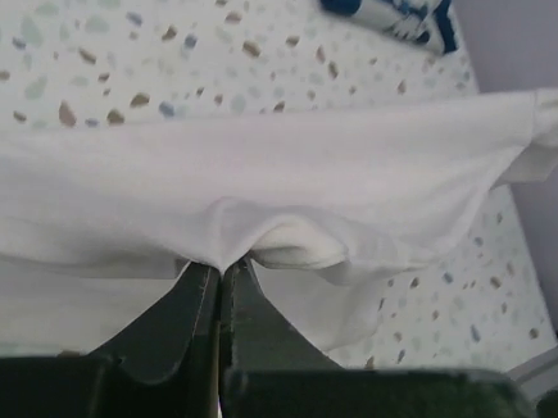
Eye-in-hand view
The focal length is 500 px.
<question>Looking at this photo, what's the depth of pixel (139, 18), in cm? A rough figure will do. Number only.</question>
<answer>45</answer>
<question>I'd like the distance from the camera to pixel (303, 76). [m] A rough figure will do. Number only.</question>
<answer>0.55</answer>
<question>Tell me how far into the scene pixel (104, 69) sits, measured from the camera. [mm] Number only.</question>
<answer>417</answer>
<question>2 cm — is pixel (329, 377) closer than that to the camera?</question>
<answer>no</answer>
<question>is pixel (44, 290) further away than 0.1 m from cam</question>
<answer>yes</answer>
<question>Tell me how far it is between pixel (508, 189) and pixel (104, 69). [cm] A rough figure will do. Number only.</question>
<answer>58</answer>
